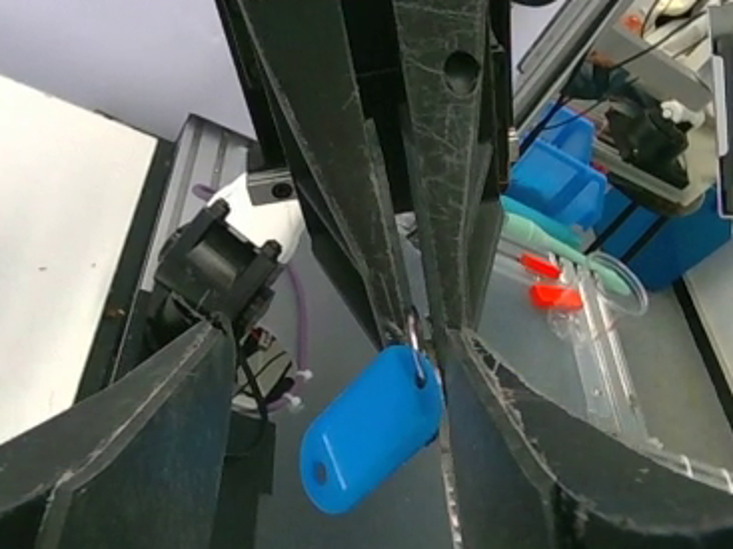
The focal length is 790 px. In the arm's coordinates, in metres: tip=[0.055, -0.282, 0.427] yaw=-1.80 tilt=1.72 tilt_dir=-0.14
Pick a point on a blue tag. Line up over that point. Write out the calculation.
Blue tag: at (386, 420)
Going straight down, the gripper lands: below the image
Gap right in the image ≈ 0.021 m
Gap up in the image ≈ 0.000 m
Image right, in the arm's axes = (cos(yaw), sin(yaw)) = (cos(-1.80), sin(-1.80)) = (-0.227, -0.974)
Image up, in the arm's axes = (-sin(yaw), cos(yaw)) = (0.974, -0.227)
Move = gap right × image right + gap up × image up = 0.021 × (-0.227, -0.974) + 0.000 × (0.974, -0.227) = (-0.005, -0.020) m
Goal = tip + move = (0.055, -0.282) + (-0.005, -0.020) = (0.050, -0.302) m
Length of the move = √((-0.005)² + (-0.020)²) = 0.021 m
Lined up before moving (within 0.02 m)? 0.021 ≥ 0.02, so no
